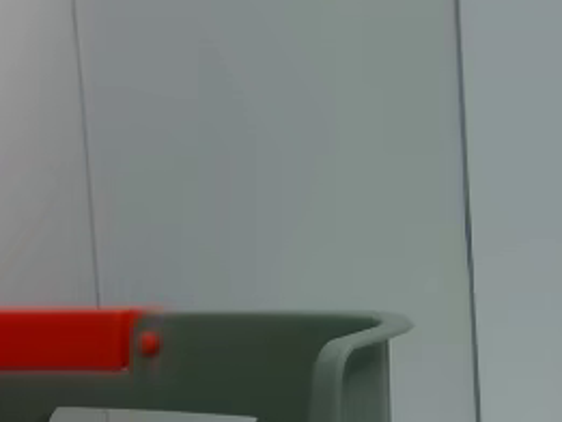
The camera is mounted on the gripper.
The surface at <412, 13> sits 34.6 in from the camera.
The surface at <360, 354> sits 14.4 in from the camera.
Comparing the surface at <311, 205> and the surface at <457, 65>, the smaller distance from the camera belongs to the surface at <311, 205>.
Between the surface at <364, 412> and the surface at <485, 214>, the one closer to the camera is the surface at <364, 412>.
